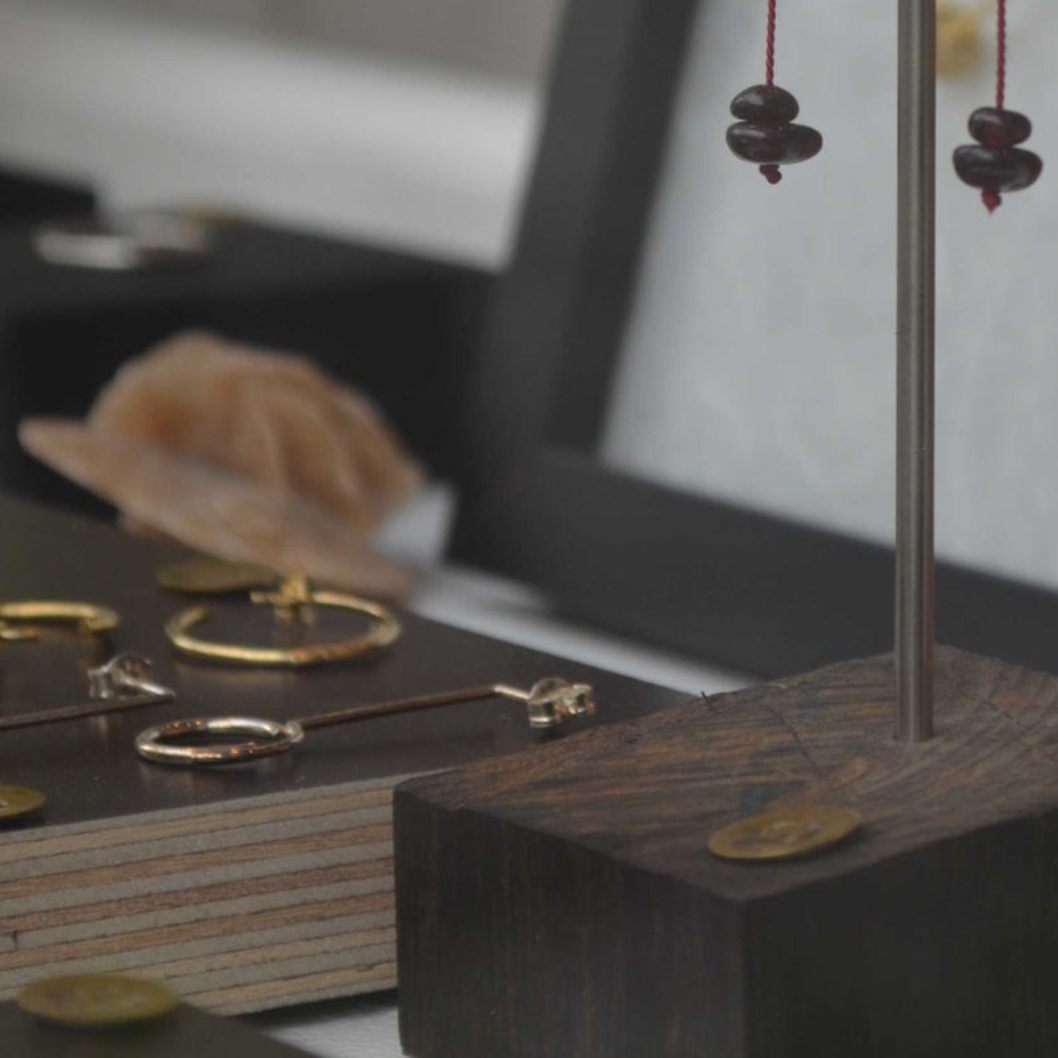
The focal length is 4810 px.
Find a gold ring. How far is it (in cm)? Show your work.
Location: (289, 612)
Edge pixels: (168, 635), (398, 622)
Span in pixels = sqrt((398 - 168)^2 + (635 - 622)^2) = 230 px
Physical span ≈ 2.3 cm
Depth = focal length * physical span / span in pixels = 4810 * 2.3 / 230 = 48.1 cm
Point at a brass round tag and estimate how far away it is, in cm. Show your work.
Location: (96, 998)
Edge pixels: (13, 998), (180, 1001)
Span in pixels = sqrt((180 - 13)^2 + (1001 - 998)^2) = 167 px
Physical span ≈ 1.4 cm
Depth = focal length * physical span / span in pixels = 4810 * 1.4 / 167 = 40.3 cm
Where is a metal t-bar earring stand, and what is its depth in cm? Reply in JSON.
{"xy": [917, 77], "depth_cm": 43.2}
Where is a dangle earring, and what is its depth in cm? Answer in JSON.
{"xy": [994, 119], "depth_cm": 42.5}
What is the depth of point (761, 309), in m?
0.58
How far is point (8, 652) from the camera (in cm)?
48.6
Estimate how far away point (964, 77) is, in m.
0.56
